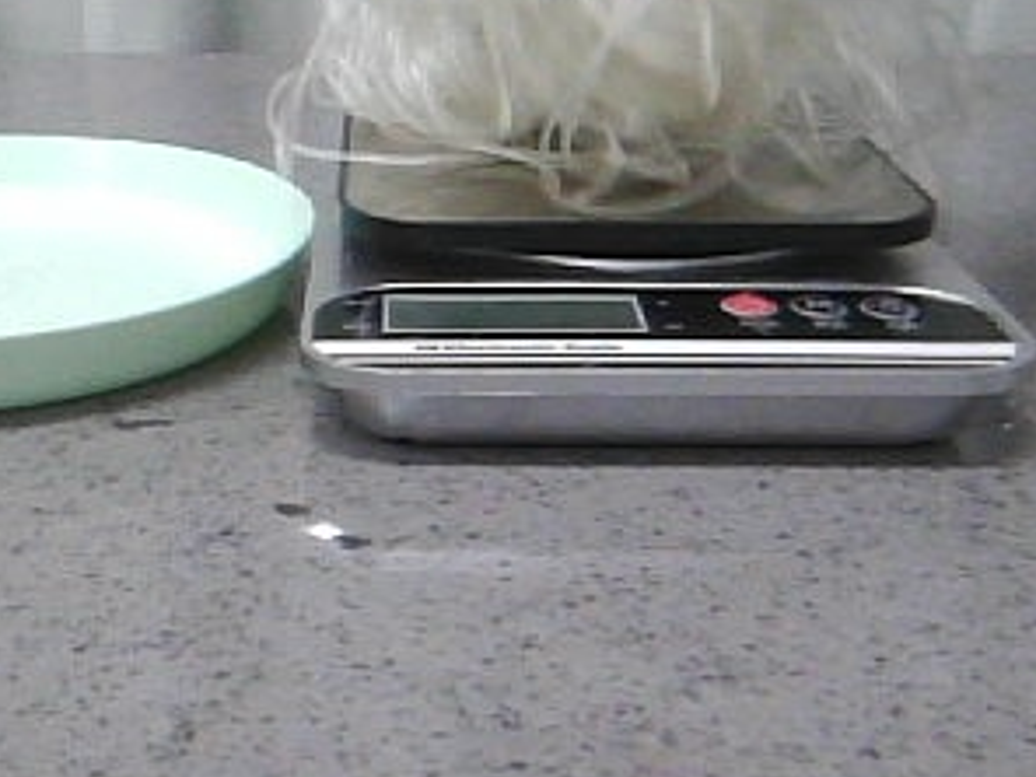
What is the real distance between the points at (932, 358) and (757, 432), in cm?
3.8
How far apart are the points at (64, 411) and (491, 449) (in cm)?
9.1
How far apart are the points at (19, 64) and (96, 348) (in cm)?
50.6
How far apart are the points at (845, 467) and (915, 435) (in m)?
0.01
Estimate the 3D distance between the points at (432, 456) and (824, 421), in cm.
7.8
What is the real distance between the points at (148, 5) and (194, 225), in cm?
30.6
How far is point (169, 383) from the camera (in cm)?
38.1
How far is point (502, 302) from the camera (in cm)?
37.6
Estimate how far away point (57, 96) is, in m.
0.83
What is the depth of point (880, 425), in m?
0.34
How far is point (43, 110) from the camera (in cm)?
82.9
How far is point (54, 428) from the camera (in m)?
0.36
